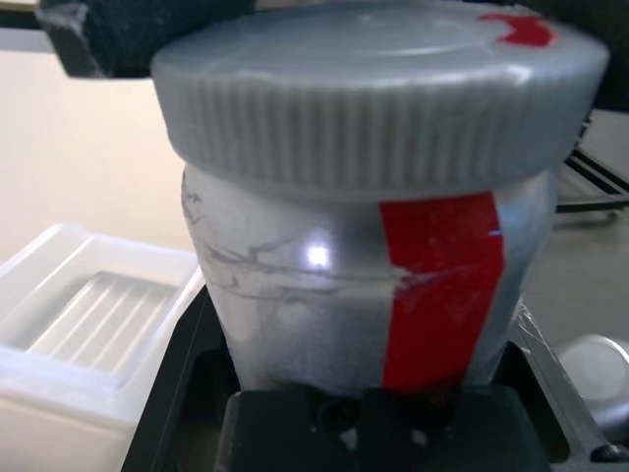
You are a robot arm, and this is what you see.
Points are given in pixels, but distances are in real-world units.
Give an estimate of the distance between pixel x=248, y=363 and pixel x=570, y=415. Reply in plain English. Best guess: 0.057m.
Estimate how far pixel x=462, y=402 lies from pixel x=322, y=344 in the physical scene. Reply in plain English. Estimated: 0.024m.
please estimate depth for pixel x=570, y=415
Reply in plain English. Close to 0.066m.
